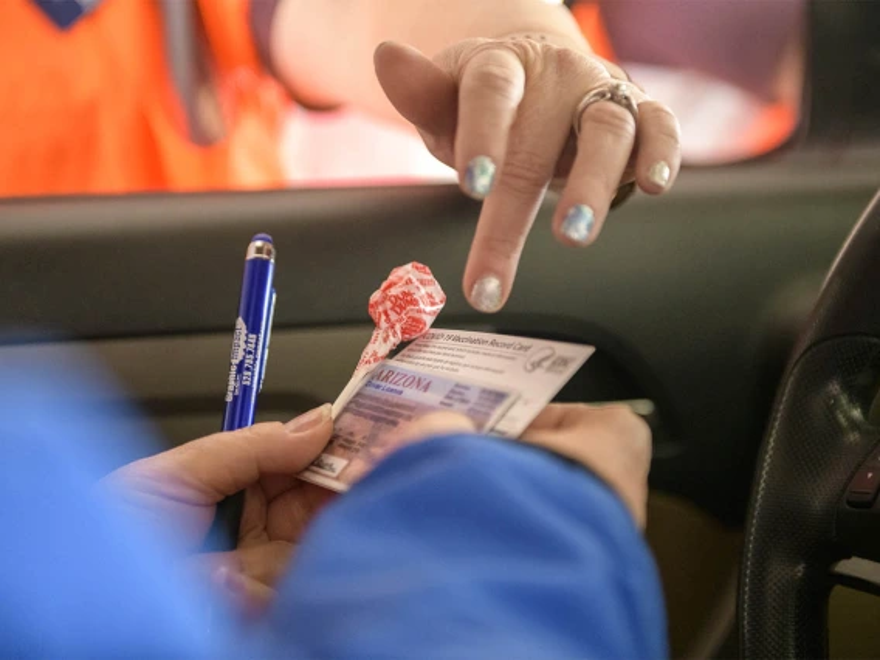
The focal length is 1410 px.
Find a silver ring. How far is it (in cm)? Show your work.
Pixel: (606, 95)
Edges: (572, 118), (631, 92)
Size in pixels = sqrt((631 - 572)^2 + (118 - 92)^2) = 64 px
Physical size: about 2.2 cm
Distance = focal length * physical size / size in pixels = 1410 * 2.2 / 64 = 48.5 cm
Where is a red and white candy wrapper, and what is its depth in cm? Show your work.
Pixel: (397, 318)
Edges: (333, 415), (429, 268)
Size in pixels = sqrt((429 - 333)^2 + (415 - 268)^2) = 176 px
Physical size: about 6.0 cm
Distance = focal length * physical size / size in pixels = 1410 * 6.0 / 176 = 48.1 cm
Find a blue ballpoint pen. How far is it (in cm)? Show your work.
Pixel: (247, 367)
Edges: (222, 547), (265, 234)
Size in pixels = sqrt((265 - 222)^2 + (547 - 234)^2) = 316 px
Physical size: about 11.5 cm
Distance = focal length * physical size / size in pixels = 1410 * 11.5 / 316 = 51.3 cm
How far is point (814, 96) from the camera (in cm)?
62.4
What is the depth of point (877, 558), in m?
0.45
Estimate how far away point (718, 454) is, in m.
0.62
